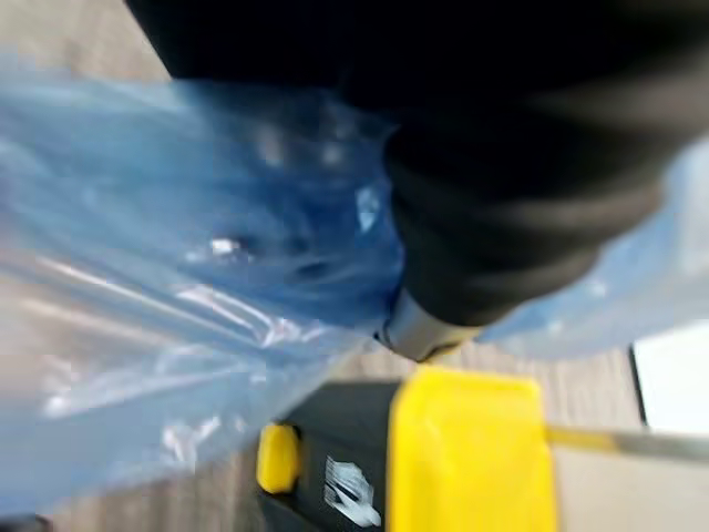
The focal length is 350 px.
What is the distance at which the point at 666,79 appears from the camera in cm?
4.0

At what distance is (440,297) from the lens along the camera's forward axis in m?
0.084

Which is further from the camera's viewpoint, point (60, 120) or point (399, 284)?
point (60, 120)

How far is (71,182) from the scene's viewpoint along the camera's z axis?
0.504ft

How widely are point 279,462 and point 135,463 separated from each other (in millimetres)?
514

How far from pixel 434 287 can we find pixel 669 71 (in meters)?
0.053

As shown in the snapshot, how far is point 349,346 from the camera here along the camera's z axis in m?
0.118

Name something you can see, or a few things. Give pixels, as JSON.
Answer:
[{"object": "blue bag", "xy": [167, 278]}, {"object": "can", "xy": [471, 454]}]

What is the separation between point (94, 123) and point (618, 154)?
178 mm

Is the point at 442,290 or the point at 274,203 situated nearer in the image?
the point at 442,290

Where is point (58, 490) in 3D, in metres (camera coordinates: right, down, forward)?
(-0.142, 0.096, 0.160)

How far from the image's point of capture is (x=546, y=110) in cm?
4.3

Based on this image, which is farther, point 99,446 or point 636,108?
point 99,446

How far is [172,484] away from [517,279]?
647mm

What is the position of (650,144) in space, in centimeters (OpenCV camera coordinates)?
(3.9, -1.9, 4.6)

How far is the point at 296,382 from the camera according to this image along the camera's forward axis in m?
0.130

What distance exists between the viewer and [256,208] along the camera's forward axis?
0.420ft

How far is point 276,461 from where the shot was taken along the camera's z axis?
1.990 feet
